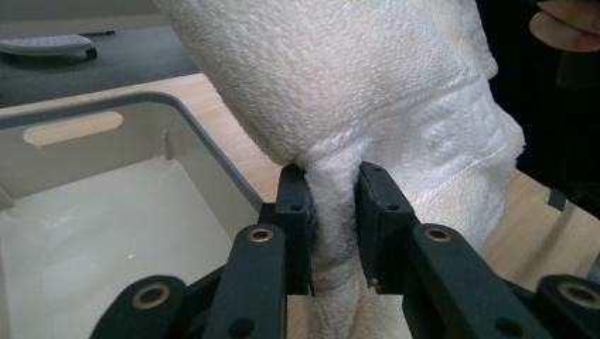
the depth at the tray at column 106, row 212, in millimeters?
That's 313 mm.
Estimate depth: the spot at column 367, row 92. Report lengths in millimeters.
It's roughly 98 mm from the lens.
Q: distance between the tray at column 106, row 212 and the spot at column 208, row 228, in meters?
It comes to 0.105 m.
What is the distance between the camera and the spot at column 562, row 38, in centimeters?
Roughly 18.7 cm.
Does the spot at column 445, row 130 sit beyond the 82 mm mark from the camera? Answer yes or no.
yes
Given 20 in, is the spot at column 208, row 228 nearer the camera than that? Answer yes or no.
yes
